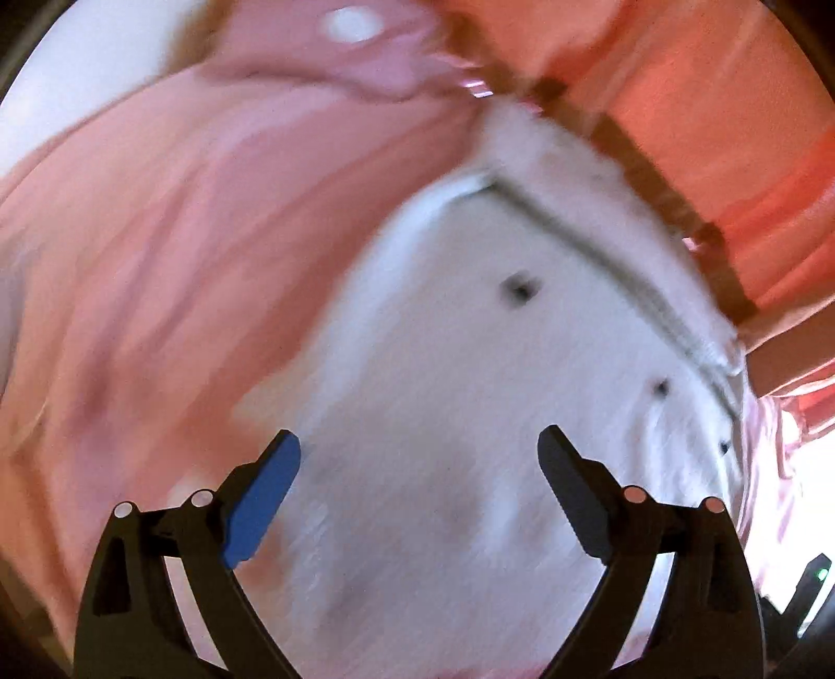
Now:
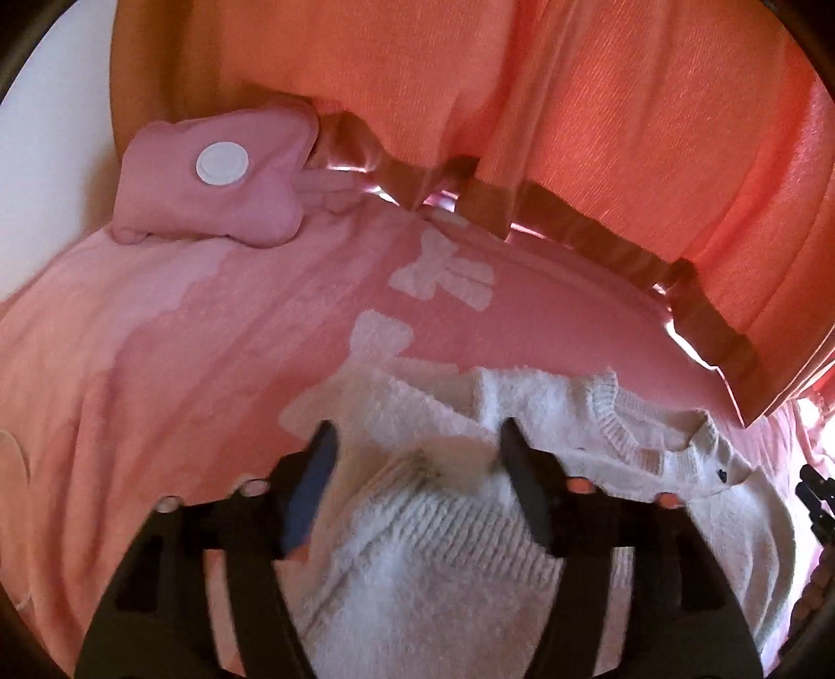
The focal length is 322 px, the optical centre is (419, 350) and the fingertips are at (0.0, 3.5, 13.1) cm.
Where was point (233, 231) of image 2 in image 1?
[349, 81]
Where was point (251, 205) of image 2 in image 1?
[372, 64]
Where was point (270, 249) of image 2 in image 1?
[377, 105]
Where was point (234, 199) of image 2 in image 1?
[355, 56]
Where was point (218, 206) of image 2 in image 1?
[338, 58]
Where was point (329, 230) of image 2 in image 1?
[429, 103]
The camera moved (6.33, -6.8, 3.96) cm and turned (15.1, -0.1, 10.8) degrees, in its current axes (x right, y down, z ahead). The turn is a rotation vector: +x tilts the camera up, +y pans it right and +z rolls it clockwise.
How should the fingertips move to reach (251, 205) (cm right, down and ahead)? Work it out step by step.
In image 1: (372, 64)
Lens distortion: noticeable, but triangulation still works here
With the camera's turn undone = (372, 64) rotated by (-15.1, 0.1, -10.8) degrees = (343, 200)
Disparity in x = 343 - 251 = 92 px
Pixels from centre = 343 - 419 = -76 px
Depth = (focal length * move right - pixels from centre * move ahead) / disparity = (322 * 6.33 - (-76) * 3.96) / 92 = (2038.26 - (-300.96)) / 92 = 2339.22 / 92 = 25.4 cm
Right of the camera ~ -16.0 cm
Down from the camera ~ -13.8 cm
From the fingertips = (right, down, depth) - fingertips = (-16.0, -13.8, 25.4) - (0.0, 3.5, 13.1) = (-16.0, -17.3, 12.3) cm
Between the fingers? no
